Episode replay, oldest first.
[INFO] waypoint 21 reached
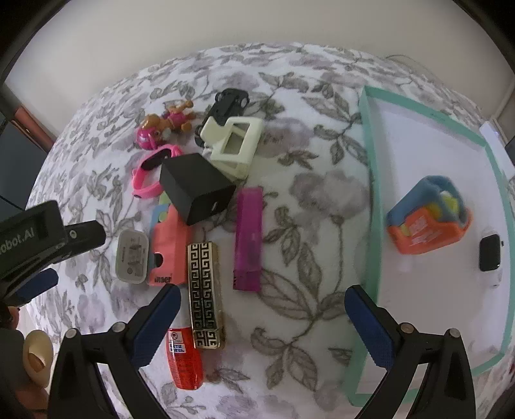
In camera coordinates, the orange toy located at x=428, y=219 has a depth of eighty-seven millimetres.
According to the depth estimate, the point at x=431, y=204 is eighty-two millimetres from the camera.
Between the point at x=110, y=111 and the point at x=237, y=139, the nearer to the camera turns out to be the point at x=237, y=139.
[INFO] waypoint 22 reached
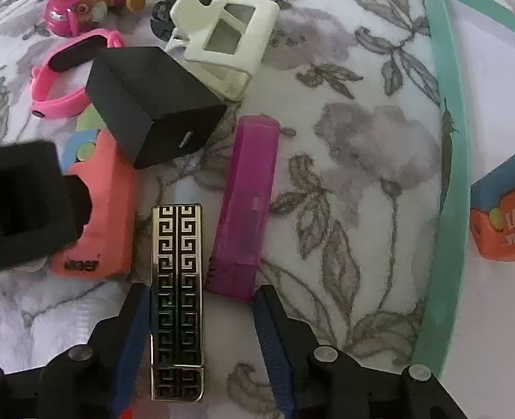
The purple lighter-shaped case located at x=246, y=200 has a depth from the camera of one hundred thirty-four millimetres.
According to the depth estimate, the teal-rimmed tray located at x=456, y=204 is one hundred twenty-three millimetres from the camera.
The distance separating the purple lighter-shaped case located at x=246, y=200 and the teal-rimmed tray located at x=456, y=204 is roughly ninety-four millimetres.
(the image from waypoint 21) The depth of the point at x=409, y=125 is one hundred sixty-six millimetres.
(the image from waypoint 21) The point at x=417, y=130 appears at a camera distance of one hundred sixty-two millimetres.
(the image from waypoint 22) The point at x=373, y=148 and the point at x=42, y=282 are one hundred seventy-seven millimetres apart.
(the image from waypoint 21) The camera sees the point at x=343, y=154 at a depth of one hundred sixty-seven millimetres.
